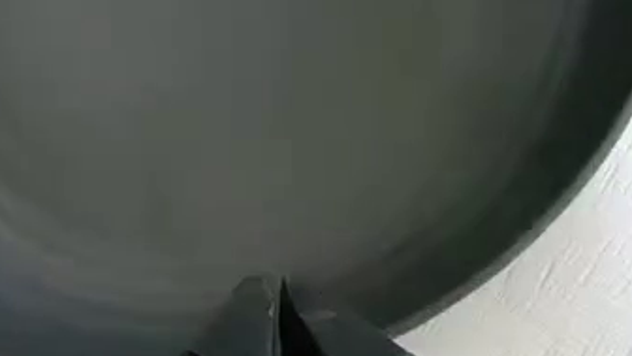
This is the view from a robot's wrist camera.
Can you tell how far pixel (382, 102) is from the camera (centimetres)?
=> 17.5 cm
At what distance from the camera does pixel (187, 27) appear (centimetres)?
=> 18.8 cm
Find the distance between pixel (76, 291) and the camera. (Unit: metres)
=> 0.162 m
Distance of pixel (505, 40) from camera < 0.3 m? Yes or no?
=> yes
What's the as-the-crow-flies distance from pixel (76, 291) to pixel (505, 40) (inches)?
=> 5.3 in
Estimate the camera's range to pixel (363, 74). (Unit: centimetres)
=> 17.8 cm
